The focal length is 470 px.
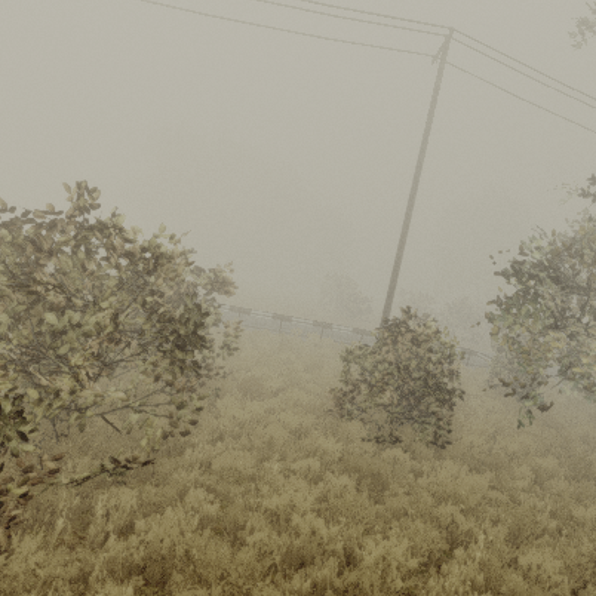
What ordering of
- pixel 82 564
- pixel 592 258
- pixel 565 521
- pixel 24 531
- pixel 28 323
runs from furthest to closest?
pixel 592 258 → pixel 565 521 → pixel 28 323 → pixel 24 531 → pixel 82 564

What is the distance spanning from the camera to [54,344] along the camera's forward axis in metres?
6.00

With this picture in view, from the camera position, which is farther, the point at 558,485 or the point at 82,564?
the point at 558,485

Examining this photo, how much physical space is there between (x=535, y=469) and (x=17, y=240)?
9.83 m

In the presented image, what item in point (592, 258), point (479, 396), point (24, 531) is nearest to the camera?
point (24, 531)

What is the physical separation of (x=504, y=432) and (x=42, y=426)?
10.4m

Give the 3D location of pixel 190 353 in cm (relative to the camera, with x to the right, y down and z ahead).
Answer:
(-145, 76, 697)

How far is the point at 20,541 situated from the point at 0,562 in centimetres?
46

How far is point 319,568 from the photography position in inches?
217

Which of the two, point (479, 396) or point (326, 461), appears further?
point (479, 396)

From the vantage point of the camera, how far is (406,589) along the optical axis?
566 centimetres

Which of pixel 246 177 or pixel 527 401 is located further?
pixel 246 177

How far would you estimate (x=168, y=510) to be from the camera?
5.93 metres

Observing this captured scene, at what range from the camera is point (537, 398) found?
8557 millimetres

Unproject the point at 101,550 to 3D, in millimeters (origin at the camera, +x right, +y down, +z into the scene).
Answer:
(-1955, 2570, 5277)
